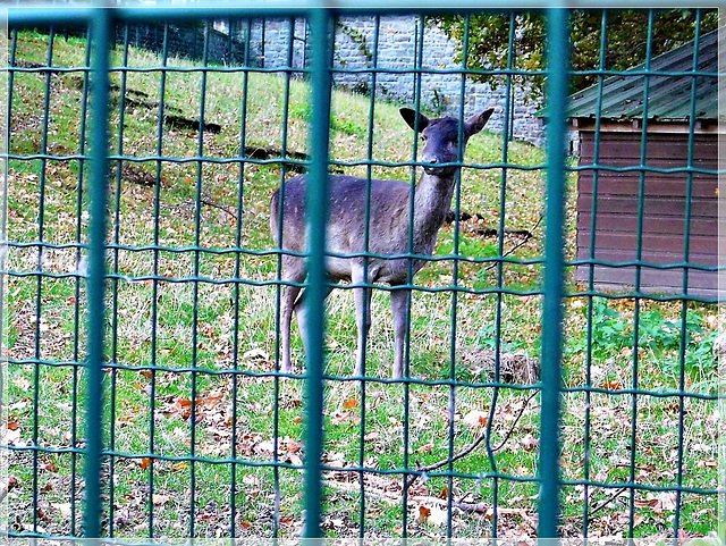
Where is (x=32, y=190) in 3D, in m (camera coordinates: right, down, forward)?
(-4.01, -1.00, 22.55)

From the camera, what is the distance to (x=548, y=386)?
278 centimetres

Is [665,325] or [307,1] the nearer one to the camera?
[307,1]

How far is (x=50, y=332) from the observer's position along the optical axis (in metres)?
15.1

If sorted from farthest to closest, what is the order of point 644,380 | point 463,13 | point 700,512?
point 644,380 > point 700,512 > point 463,13

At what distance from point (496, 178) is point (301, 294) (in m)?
19.2

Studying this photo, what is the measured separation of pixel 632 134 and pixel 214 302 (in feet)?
25.1

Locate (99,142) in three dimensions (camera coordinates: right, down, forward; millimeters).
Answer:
(-442, -218, 3115)

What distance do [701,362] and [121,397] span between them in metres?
4.45

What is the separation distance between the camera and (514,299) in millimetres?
19141

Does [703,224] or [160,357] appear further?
[703,224]

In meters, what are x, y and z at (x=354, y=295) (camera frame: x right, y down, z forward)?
(-0.07, 0.19, 15.48)

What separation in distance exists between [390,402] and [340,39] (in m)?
39.8

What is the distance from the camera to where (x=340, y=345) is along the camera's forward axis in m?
15.1

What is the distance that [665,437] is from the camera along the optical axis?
36.9 ft

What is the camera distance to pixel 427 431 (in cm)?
1134

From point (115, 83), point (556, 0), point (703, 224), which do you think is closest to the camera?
point (556, 0)

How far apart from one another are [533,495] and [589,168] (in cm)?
398

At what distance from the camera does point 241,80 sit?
128 feet

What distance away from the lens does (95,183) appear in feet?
10.4

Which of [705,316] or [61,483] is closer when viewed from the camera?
[61,483]

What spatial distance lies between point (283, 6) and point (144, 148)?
80.8 ft

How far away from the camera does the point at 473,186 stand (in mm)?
32031
